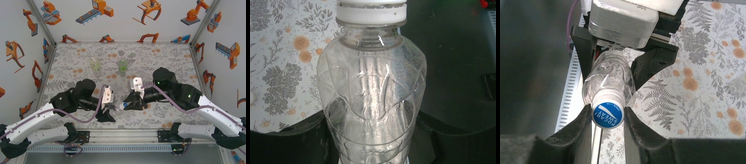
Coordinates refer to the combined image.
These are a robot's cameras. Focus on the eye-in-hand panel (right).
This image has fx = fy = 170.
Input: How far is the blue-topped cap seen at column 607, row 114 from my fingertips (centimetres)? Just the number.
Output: 1.0
